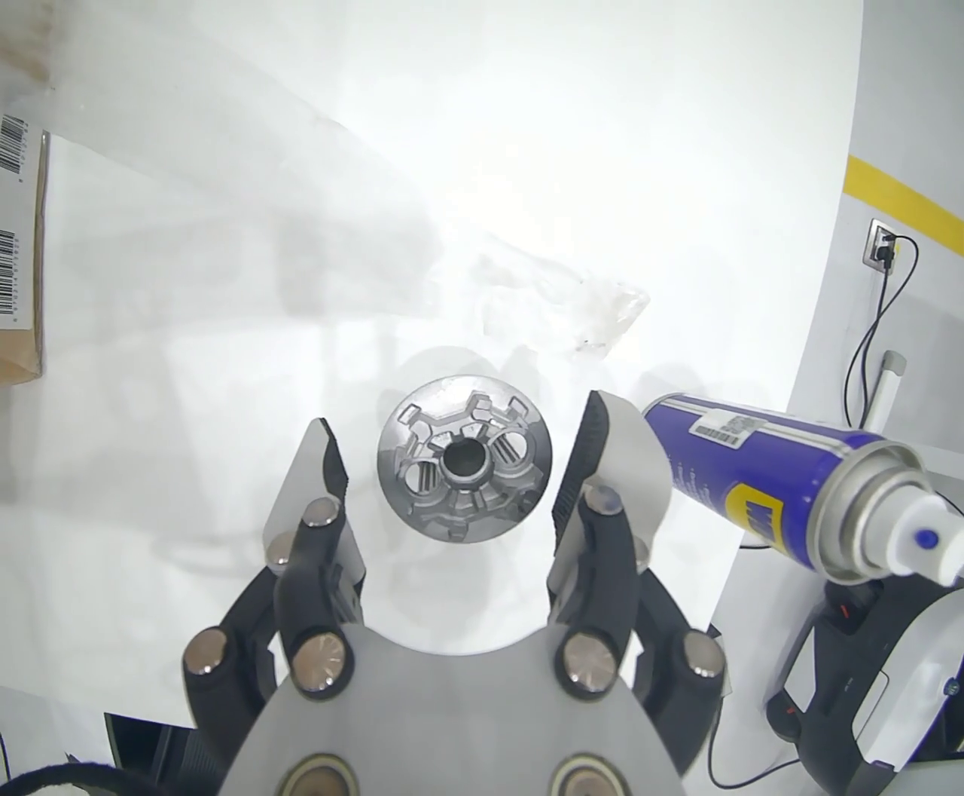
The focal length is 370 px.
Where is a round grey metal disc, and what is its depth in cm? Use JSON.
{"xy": [465, 471], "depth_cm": 11.4}
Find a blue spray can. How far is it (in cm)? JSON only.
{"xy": [752, 474], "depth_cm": 11.6}
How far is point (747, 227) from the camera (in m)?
0.167
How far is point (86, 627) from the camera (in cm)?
17.6
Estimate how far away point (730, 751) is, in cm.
108.9
